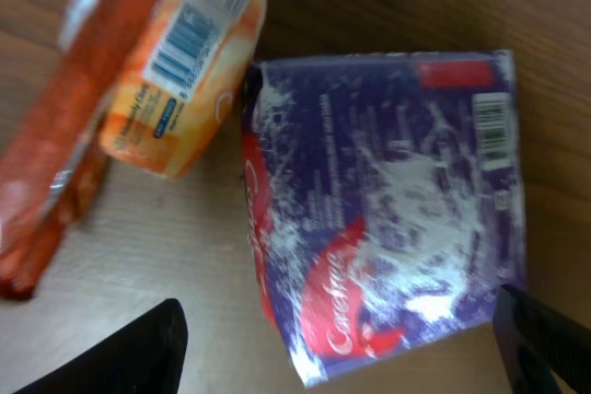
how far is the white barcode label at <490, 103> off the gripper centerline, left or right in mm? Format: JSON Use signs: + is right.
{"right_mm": 66}
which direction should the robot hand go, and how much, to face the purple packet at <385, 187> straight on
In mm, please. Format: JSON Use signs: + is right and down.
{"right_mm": 20, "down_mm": -19}
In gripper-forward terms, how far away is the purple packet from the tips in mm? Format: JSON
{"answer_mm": 49}
